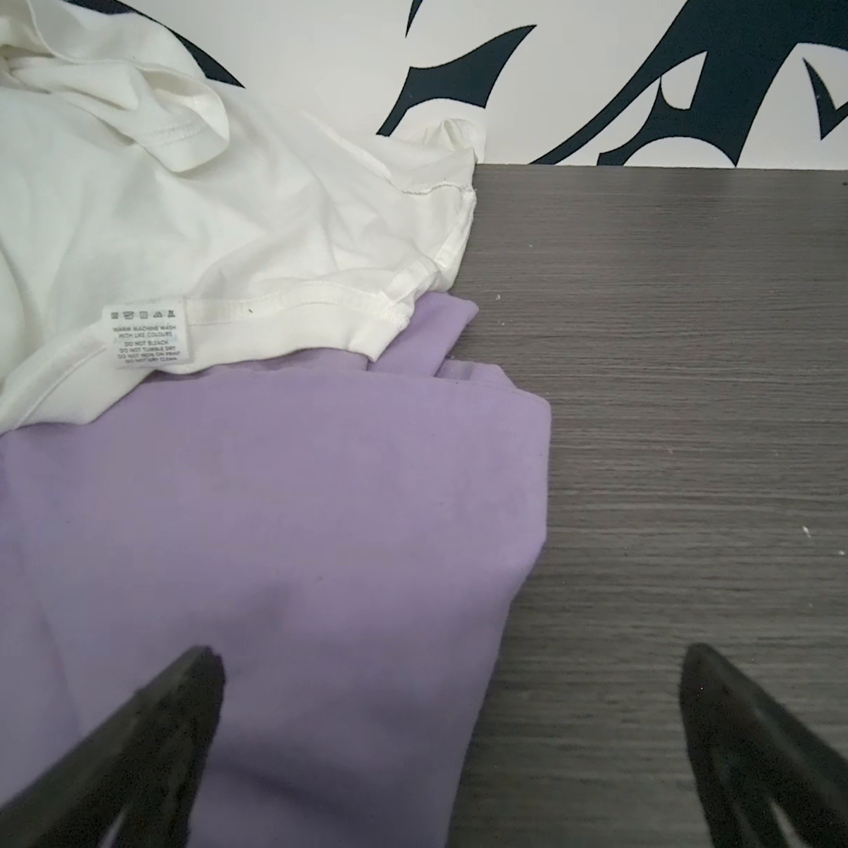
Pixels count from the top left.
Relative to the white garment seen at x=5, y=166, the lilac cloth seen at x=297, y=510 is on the right in the image.
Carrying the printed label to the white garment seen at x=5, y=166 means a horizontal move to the left in the frame.
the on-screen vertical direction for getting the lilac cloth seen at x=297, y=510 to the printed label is up
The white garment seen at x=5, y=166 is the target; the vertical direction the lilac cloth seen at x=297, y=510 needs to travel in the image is up.
